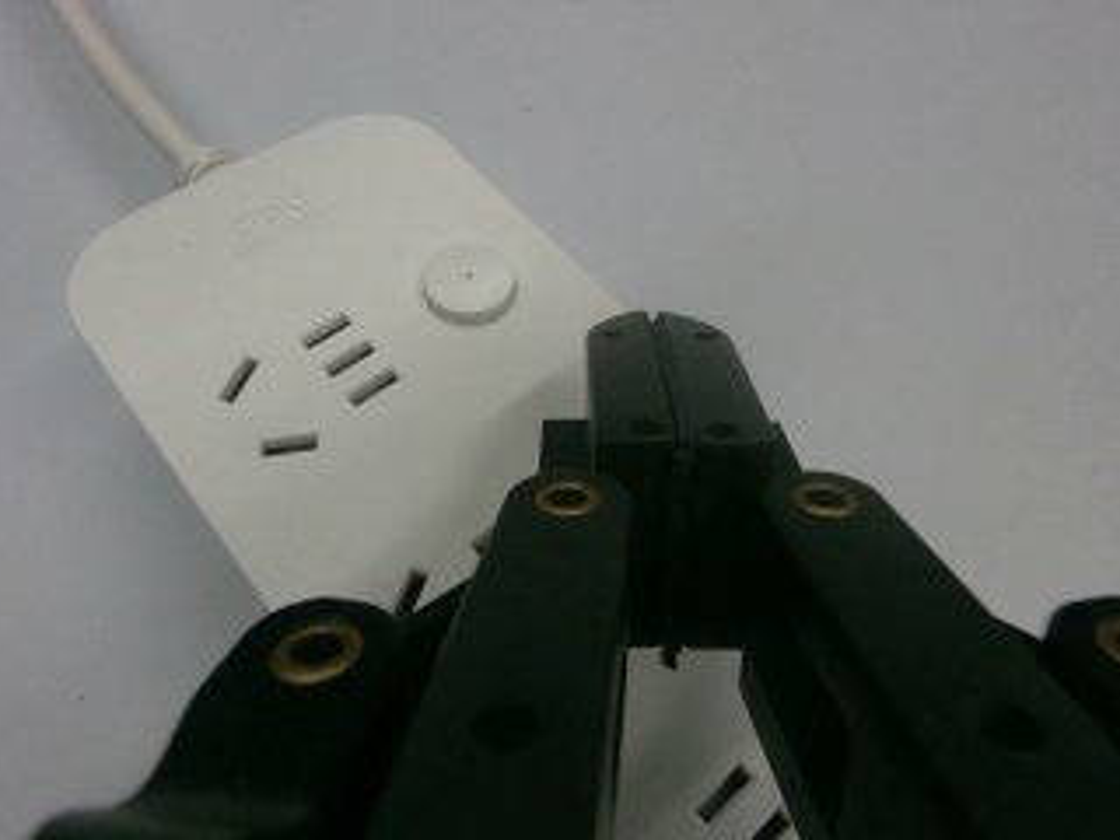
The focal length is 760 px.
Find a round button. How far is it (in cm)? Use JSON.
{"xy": [470, 288], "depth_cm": 12.0}
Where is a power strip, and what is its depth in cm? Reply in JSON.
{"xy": [337, 313], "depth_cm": 11.7}
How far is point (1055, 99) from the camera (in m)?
0.209
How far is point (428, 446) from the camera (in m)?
0.108
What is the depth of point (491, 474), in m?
0.107
